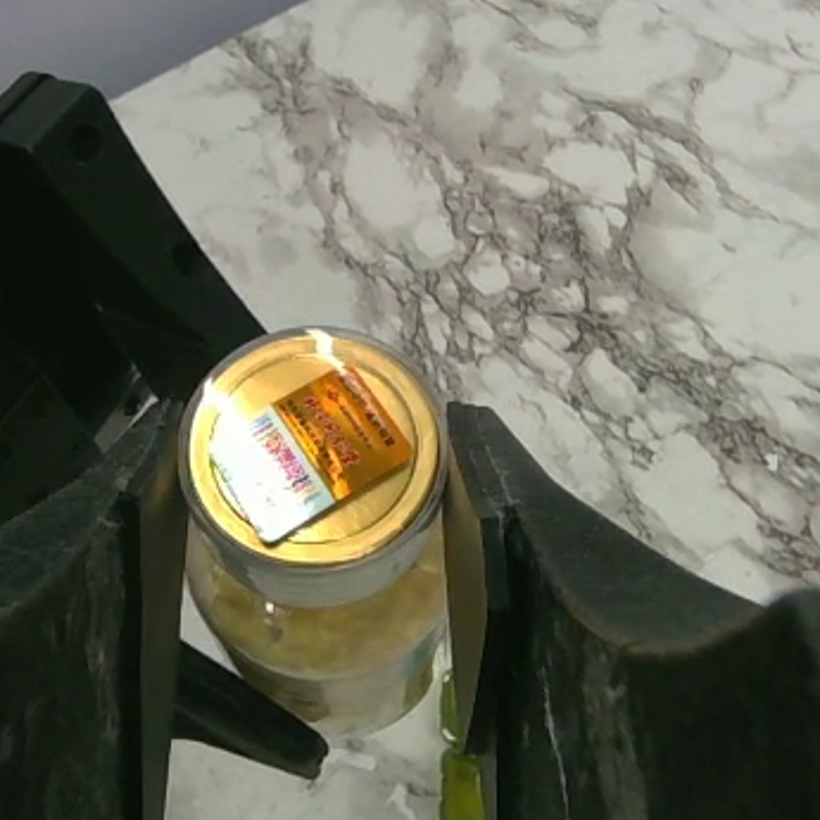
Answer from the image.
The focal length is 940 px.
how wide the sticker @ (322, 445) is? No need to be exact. Roughly 25 millimetres
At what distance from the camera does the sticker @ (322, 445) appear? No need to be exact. Roughly 134 millimetres
